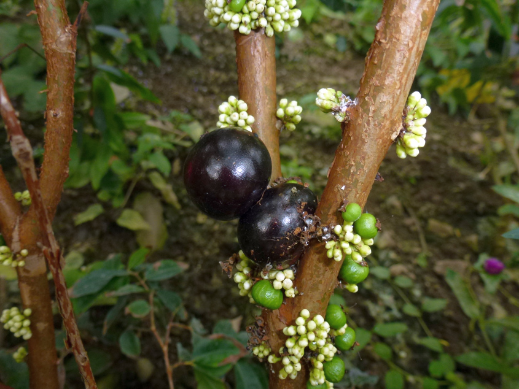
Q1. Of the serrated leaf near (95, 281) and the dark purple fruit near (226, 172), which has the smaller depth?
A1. the dark purple fruit

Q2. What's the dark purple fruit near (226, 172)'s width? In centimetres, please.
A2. 2.3 cm

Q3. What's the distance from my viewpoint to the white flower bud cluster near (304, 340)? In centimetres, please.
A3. 12.4 cm

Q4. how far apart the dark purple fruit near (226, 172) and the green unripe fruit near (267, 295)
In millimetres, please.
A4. 36 mm

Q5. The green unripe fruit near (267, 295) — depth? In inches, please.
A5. 4.7 in

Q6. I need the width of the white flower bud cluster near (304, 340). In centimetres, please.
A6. 1.6 cm

